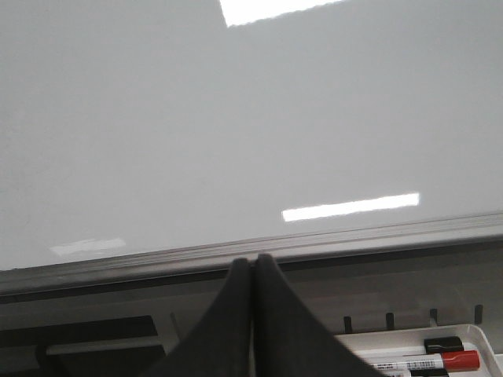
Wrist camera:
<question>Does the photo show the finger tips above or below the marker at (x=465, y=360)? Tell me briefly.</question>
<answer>In the photo, the finger tips are above the marker at (x=465, y=360).</answer>
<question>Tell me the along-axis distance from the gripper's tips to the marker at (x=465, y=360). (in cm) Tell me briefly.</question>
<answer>Close to 16.5 cm.</answer>
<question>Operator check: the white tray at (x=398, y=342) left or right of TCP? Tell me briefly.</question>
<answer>That's right.</answer>
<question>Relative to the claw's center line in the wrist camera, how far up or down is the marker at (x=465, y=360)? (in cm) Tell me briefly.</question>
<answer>That's 20.1 cm down, gripper frame.</answer>
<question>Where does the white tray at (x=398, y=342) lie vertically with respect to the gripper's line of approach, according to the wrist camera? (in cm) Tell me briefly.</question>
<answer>Move 20.6 cm down.</answer>
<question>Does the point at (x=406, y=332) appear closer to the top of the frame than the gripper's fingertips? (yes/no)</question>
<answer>No.</answer>
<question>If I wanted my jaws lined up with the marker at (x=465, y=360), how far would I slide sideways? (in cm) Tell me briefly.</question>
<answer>Should be 18.9 cm right.</answer>
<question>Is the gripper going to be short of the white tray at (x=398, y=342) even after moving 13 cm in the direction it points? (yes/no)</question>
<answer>yes</answer>
